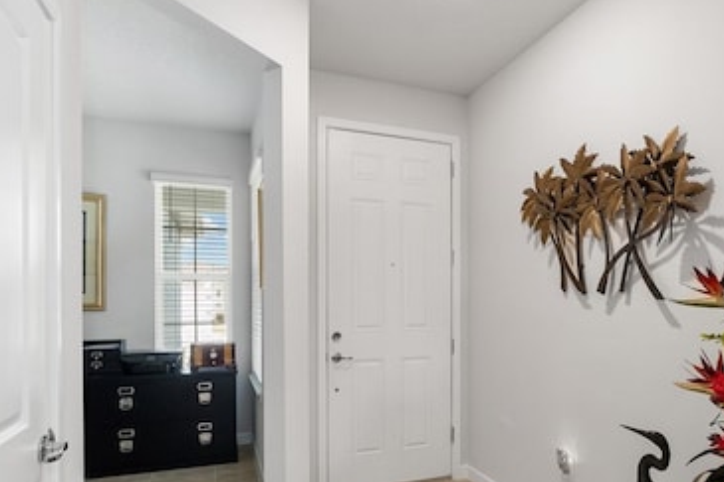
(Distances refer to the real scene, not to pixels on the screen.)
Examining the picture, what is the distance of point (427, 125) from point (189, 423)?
2.69m

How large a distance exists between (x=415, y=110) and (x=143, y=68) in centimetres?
166

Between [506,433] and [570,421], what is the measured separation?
62 cm

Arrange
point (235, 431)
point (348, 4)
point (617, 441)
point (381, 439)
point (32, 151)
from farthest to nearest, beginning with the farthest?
point (235, 431) > point (381, 439) > point (348, 4) > point (617, 441) > point (32, 151)

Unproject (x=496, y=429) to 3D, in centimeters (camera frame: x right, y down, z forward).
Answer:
(84, 116, 288)

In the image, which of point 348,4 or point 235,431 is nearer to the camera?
point 348,4

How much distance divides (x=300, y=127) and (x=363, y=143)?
0.89 metres

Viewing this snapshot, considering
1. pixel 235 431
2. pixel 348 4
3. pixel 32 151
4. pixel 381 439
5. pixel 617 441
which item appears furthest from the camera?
pixel 235 431

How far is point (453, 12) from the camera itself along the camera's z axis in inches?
99.5

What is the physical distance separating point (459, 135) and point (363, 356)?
1600 mm

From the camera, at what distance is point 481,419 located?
3.06 meters

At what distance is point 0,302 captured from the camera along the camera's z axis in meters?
1.08

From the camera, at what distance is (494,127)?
308cm

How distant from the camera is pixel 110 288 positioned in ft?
13.4

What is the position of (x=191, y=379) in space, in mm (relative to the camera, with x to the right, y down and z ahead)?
(-1202, 1026, 3713)

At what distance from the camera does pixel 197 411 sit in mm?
3696

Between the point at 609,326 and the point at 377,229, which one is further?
the point at 377,229

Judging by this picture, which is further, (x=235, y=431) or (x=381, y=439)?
(x=235, y=431)

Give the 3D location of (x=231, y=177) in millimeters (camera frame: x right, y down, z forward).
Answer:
(-1047, -503, 4395)

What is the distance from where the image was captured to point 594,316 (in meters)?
2.13

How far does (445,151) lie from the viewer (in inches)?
132

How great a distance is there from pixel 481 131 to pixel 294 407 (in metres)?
2.08

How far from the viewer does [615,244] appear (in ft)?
6.66
